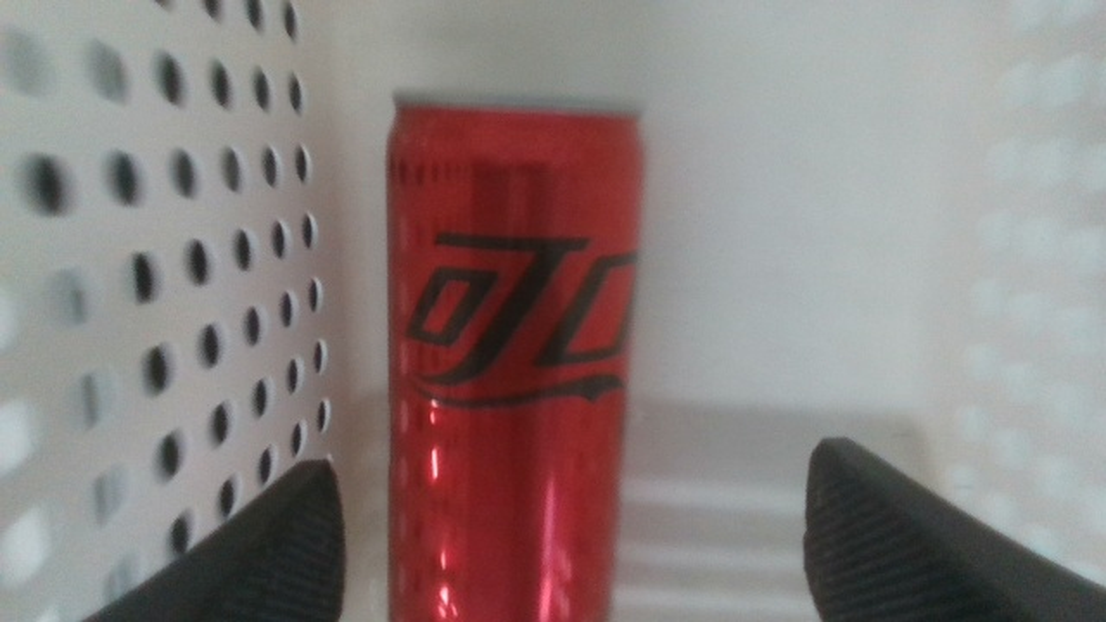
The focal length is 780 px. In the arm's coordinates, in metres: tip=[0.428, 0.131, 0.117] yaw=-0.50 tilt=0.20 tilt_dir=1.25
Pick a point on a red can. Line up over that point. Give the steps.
Red can: pixel (512, 171)
Going straight down, the gripper lands at: (581, 413)
Offset right in the image ≈ -0.012 m
Offset up in the image ≈ 0.053 m
Image right, in the arm's axes = (cos(yaw), sin(yaw)) = (cos(-0.50), sin(-0.50)) = (0.878, -0.479)
Image up, in the arm's axes = (-sin(yaw), cos(yaw)) = (0.479, 0.878)
Move = offset right * image right + offset up * image up = -0.012 * (0.878, -0.479) + 0.053 * (0.479, 0.878) = (0.015, 0.052) m
New position = tip + move = (0.428, 0.131) + (0.015, 0.052) = (0.443, 0.183) m
Length of the move = sqrt(0.015^2 + 0.052^2) = 0.054 m
Lined up before the move (within 0.02 m)? 0.054 >= 0.02, so no
